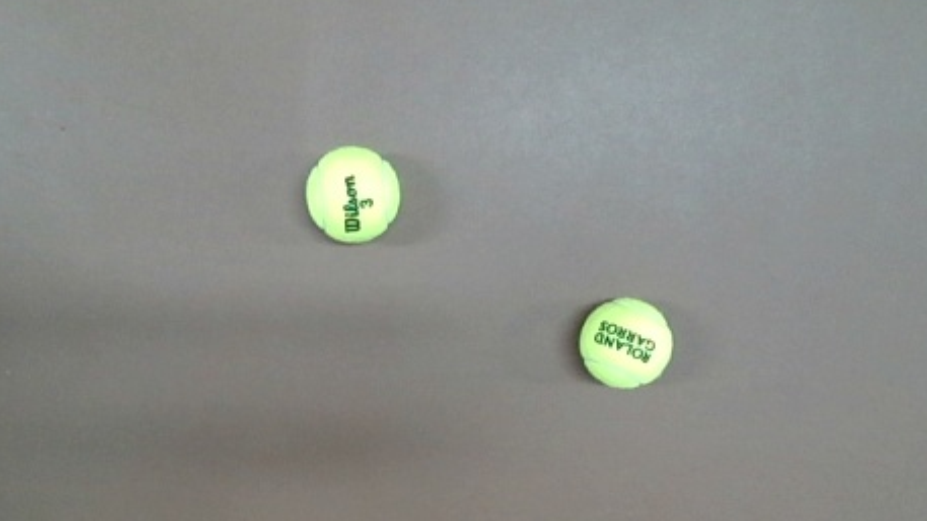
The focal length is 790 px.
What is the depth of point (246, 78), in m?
0.590
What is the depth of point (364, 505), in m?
0.663
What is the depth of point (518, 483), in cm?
65.6
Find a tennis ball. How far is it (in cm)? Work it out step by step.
Location: (353, 191)
Endpoints: (352, 146), (352, 242)
Size in the image = 242 - 146 = 96 px
Actual size ≈ 6.7 cm
Distance = focal length · actual size / size in the image = 790 · 6.7 / 96 = 55.1 cm
